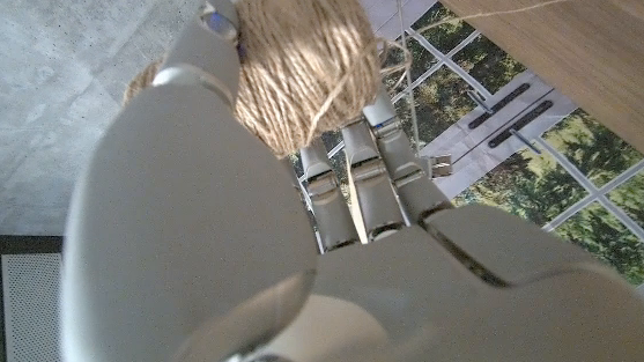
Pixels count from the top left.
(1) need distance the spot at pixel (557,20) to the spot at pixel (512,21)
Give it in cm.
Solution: 7.5 centimetres
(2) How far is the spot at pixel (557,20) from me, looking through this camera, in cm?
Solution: 42.2 centimetres
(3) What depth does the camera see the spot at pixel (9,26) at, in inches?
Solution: 20.9 inches
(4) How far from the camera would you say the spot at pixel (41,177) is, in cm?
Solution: 81.7 centimetres
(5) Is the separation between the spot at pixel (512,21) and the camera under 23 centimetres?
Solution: No
